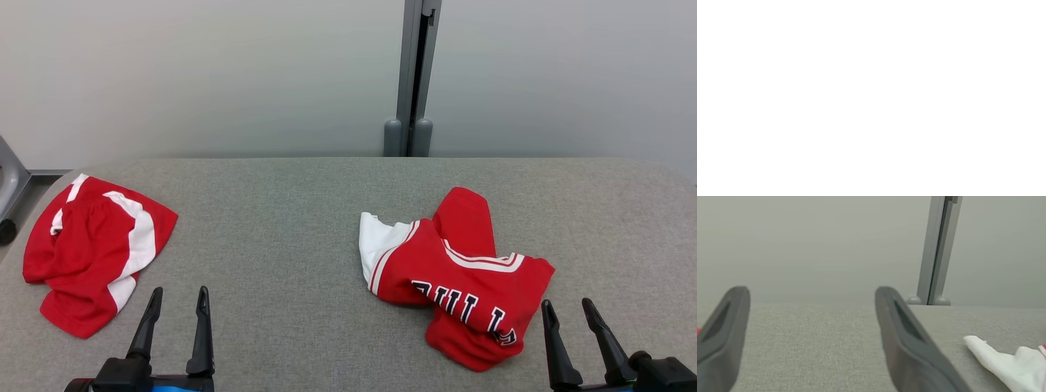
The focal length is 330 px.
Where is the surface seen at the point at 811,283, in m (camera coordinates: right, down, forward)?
(-0.140, -0.024, 0.767)

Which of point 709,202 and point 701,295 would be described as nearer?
point 709,202

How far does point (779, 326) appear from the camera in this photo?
1.344 feet

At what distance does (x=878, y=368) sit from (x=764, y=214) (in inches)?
18.92

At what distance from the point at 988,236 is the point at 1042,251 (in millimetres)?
137

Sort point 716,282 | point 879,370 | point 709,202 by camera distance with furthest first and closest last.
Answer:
point 716,282, point 709,202, point 879,370

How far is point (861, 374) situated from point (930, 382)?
0.27 metres

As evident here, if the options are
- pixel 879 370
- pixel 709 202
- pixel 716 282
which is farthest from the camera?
pixel 716 282

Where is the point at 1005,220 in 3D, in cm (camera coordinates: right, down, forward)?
(29.4, -16.3, 76.6)

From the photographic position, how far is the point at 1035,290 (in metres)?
0.85

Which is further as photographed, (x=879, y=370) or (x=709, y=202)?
(x=709, y=202)

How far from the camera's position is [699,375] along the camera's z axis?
67 millimetres

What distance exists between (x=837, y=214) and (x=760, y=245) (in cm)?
18.5

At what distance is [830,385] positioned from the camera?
1.041ft

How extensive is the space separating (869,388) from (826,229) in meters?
0.47

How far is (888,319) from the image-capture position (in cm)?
9.4

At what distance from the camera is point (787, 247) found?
0.72 m

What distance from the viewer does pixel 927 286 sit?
0.81m

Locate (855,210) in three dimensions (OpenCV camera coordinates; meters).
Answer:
(-0.034, -0.182, 0.707)

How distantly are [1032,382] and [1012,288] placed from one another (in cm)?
58.3

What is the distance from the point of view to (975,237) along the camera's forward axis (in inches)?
30.49

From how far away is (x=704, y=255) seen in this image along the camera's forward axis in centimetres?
70.2

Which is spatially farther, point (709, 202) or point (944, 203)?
point (944, 203)
